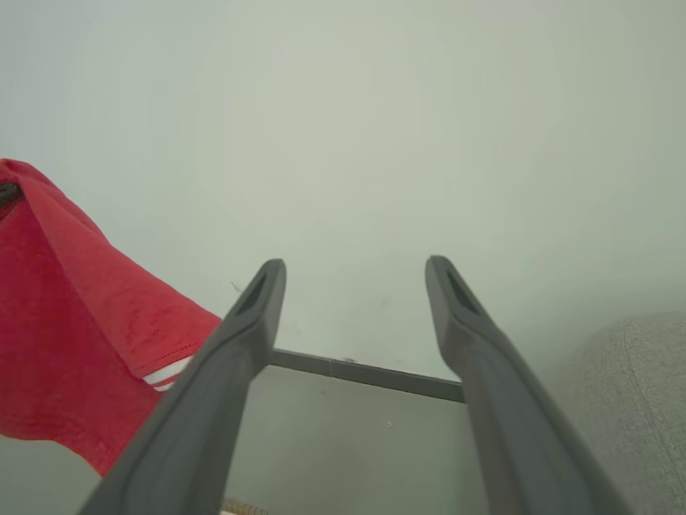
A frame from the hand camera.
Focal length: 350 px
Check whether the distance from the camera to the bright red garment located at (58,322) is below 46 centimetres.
yes
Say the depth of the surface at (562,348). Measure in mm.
474 millimetres
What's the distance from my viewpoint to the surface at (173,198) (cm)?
53.6 centimetres
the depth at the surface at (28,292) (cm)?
21.7 centimetres
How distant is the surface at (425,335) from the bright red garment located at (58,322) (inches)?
17.5 inches
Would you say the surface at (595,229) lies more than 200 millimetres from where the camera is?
yes
